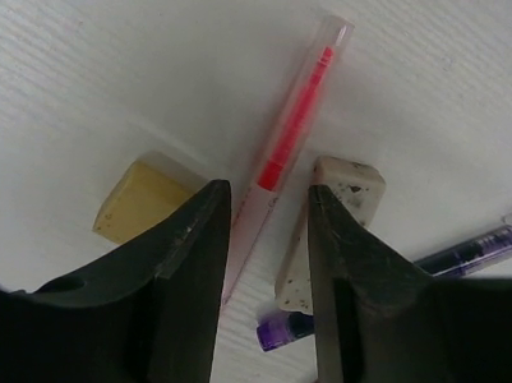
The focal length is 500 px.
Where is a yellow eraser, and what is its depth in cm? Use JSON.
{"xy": [146, 197], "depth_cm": 14.3}
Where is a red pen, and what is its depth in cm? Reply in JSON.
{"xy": [296, 118], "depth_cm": 14.9}
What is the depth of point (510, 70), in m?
0.154
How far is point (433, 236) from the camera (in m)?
0.177
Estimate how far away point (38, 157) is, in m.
0.143
